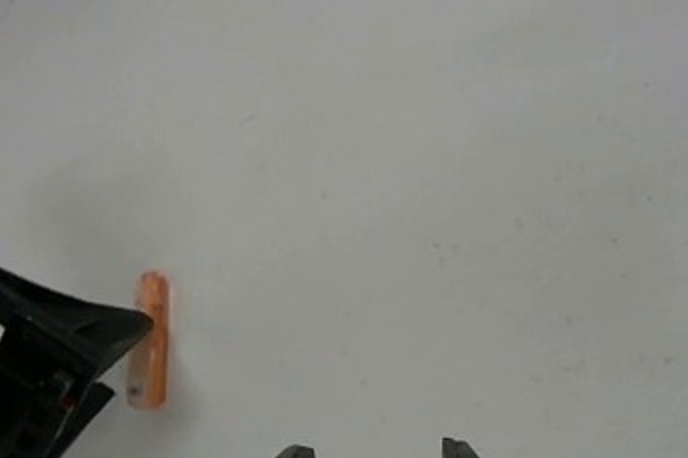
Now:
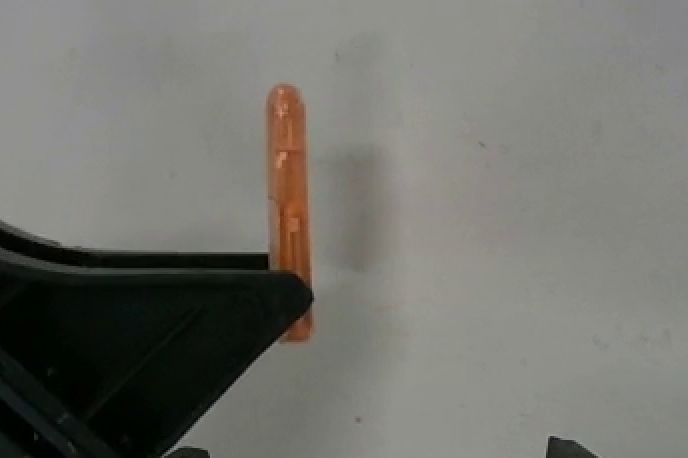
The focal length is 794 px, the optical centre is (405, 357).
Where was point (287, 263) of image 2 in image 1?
moved
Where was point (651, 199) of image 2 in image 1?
[561, 266]
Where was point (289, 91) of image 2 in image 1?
moved
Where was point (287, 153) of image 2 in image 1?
moved
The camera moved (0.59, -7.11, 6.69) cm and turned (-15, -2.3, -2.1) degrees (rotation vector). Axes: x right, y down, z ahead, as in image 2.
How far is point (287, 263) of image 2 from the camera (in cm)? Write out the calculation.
Match in image 1: it moved, so can't triangulate
Depth ≈ 25.5 cm
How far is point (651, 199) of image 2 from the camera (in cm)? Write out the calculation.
Match in image 1: (561, 266)
Lens distortion: small
Without the rotation = (561, 266) rotated by (15, 2.3, 2.1) degrees = (614, 49)
Shift in y = 49 − 199 = -150 px
Pixels from centre = 49 − 357 = -308 px
Depth = (focal length × move down − pixels from centre × move ahead) / shift = (794 × (-7.11) − (-308) × 6.69) / (-150) = (-5645.34 − (-2060.52)) / (-150) = -3584.82 / (-150) = 23.9 cm
